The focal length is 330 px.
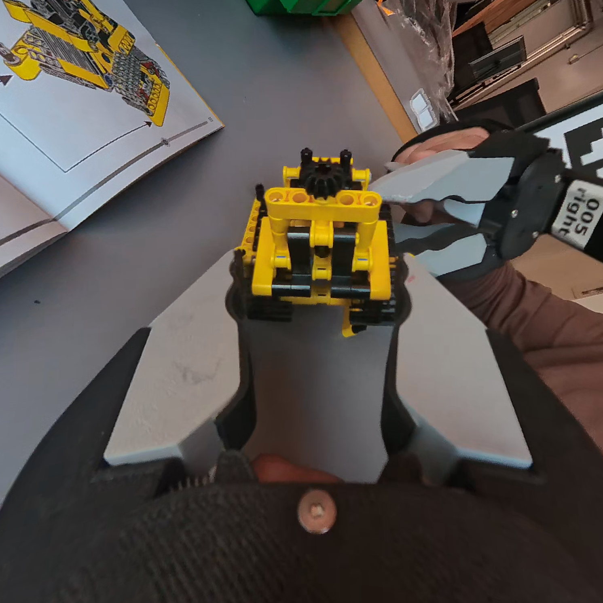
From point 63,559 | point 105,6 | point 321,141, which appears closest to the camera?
point 63,559

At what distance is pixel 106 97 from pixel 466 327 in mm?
151

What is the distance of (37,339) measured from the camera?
105mm

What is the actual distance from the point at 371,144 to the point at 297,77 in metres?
0.132

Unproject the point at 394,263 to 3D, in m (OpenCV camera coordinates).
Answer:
(0.040, -0.016, 0.132)

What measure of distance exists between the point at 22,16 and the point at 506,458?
18.6 centimetres

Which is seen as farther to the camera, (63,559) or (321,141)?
(321,141)

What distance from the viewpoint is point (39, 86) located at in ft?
0.356

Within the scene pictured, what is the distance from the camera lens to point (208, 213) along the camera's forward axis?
0.167m

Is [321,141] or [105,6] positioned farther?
[321,141]

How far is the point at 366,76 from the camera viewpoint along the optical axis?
0.444 metres

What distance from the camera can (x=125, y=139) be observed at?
0.410 ft

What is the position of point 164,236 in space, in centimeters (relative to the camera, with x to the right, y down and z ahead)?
(-5.9, -2.9, 14.5)

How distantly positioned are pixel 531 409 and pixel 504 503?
2.3cm

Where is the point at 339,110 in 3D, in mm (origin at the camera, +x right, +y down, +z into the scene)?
(43, -208, 339)

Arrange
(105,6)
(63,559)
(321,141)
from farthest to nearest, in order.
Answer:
(321,141) > (105,6) > (63,559)

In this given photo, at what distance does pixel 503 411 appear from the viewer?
0.222 feet

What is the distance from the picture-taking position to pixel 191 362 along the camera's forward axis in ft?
0.271

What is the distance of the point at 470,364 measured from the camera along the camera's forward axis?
0.078 m

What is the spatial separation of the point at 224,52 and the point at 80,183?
6.51 inches

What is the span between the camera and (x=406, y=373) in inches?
3.03

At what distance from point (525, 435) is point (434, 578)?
0.034 m
